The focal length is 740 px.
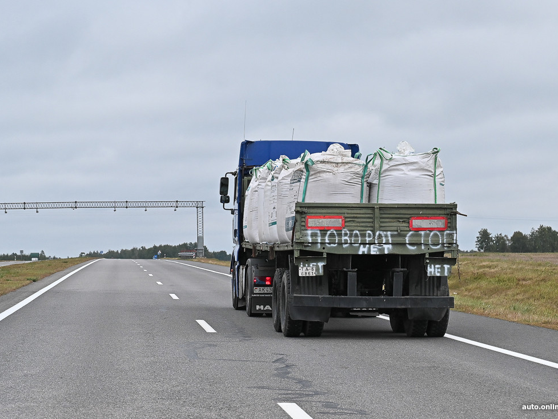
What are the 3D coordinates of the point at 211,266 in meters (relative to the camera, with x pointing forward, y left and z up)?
(51.36, 4.68, -3.92)

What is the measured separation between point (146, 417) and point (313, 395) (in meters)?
1.63

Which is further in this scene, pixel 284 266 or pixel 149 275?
pixel 149 275

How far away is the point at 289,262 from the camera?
11.2 m

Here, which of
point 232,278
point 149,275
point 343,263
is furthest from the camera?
point 149,275

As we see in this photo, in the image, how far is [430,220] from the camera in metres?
10.6

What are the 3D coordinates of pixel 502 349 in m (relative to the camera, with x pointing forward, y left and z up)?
(9.80, -2.96, -1.85)

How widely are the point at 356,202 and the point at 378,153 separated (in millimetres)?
794

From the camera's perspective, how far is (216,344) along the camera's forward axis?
1020 cm

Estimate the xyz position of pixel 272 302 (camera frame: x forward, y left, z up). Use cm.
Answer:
(1255, 11, -157)

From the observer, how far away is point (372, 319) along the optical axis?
14852mm

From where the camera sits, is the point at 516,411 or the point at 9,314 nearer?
the point at 516,411

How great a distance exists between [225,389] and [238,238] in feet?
31.1

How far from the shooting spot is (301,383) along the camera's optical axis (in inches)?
286

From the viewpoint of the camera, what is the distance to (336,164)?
11.0m

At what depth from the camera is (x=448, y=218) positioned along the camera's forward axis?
1060 centimetres

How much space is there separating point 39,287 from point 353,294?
624 inches

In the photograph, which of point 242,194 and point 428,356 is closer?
point 428,356

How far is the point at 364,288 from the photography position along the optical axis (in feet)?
38.0

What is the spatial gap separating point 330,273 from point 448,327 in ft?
10.3

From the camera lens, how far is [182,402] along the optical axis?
6.33 metres

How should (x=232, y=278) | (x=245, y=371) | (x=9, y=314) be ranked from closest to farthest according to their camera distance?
(x=245, y=371)
(x=9, y=314)
(x=232, y=278)

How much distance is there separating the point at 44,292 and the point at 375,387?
16.3 meters
